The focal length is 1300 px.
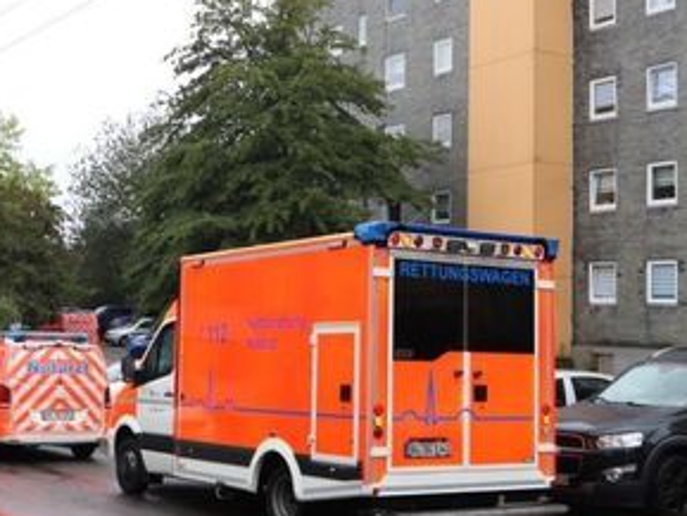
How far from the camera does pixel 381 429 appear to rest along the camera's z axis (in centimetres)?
1161

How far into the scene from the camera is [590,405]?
1518 cm

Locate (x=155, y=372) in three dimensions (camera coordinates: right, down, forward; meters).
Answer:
(-2.22, 1.34, 15.33)

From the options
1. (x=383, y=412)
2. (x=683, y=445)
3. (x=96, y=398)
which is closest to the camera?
(x=383, y=412)

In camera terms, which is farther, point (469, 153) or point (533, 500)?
point (469, 153)

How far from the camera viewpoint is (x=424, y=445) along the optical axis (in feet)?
39.1

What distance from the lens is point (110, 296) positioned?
2669 inches

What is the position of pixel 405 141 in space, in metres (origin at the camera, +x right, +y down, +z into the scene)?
(1.77, -3.36, 37.27)

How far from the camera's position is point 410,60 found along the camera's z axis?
43046mm

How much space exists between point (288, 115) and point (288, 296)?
74.1ft

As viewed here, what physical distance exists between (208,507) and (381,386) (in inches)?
168

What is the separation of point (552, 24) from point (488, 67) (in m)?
2.31

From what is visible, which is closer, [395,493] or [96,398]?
[395,493]

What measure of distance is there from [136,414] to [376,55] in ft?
101

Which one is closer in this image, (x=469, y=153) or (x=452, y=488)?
(x=452, y=488)

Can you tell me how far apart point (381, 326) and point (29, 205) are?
1292 inches

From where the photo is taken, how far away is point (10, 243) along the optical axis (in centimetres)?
4118

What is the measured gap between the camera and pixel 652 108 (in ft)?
110

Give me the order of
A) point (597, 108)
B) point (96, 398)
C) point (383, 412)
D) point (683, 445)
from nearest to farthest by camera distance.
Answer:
point (383, 412), point (683, 445), point (96, 398), point (597, 108)

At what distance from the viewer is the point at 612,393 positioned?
15.5 meters

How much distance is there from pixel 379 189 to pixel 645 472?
2306 cm

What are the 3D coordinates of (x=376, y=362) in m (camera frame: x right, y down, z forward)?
(0.29, 0.92, 11.61)

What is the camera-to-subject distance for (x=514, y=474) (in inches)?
493
